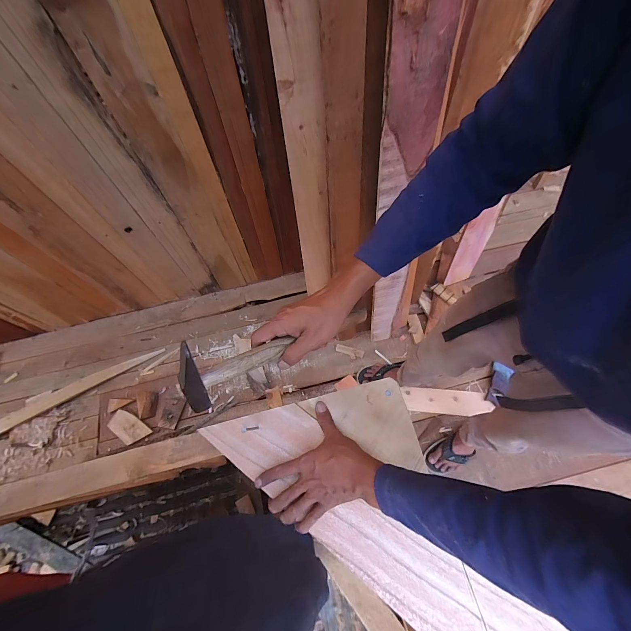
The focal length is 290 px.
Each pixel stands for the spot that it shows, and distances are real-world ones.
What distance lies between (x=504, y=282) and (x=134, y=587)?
2.387 ft

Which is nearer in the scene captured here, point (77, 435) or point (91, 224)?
point (91, 224)

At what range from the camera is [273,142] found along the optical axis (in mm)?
854

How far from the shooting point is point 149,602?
38.4 cm

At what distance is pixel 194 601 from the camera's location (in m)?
0.409

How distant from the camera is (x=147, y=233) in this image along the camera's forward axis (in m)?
1.035

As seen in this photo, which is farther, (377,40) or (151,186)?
(151,186)

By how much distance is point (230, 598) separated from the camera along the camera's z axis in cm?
47.0

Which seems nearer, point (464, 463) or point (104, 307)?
point (464, 463)

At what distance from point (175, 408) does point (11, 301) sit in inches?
30.90

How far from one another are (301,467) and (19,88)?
961 mm

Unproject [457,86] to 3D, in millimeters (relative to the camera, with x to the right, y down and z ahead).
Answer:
(299, -483, 619)

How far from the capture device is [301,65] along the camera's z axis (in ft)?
1.846

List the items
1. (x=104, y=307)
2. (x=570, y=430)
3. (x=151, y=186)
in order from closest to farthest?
1. (x=570, y=430)
2. (x=151, y=186)
3. (x=104, y=307)

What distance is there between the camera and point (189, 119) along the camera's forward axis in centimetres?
75.2

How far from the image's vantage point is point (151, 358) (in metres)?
1.307

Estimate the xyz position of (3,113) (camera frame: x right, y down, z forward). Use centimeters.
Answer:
(-70.5, -45.5, 66.3)

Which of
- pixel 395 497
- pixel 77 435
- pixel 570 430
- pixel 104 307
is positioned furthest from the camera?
pixel 104 307

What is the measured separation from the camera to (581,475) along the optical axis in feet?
3.435

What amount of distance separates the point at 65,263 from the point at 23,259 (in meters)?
0.114

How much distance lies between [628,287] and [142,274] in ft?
4.519

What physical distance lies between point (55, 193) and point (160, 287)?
50.8 centimetres

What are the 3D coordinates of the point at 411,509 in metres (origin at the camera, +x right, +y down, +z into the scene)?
(0.099, 0.201, 0.304)
